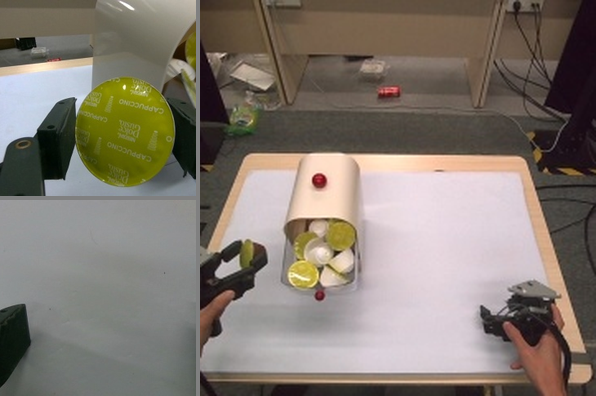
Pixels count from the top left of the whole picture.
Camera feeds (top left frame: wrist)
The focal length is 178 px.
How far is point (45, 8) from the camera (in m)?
1.43
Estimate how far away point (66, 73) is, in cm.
43.2
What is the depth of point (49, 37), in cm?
231.6
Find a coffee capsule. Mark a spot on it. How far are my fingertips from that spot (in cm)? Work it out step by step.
Where the fingertips would meet: at (121, 110), depth ≈ 11.4 cm
Coffee capsule: at (125, 131), depth ≈ 7.4 cm
Forward = object depth - fingertip depth = 7.4 - 11.4 = -4.0 cm
Right of the fingertips ≈ -0.2 cm
Down from the fingertips ≈ 0.7 cm
Total distance = sqrt(forward^2 + right^2 + down^2) = sqrt((-4.0)^2 + (-0.2)^2 + 0.7^2) = 4.1 cm
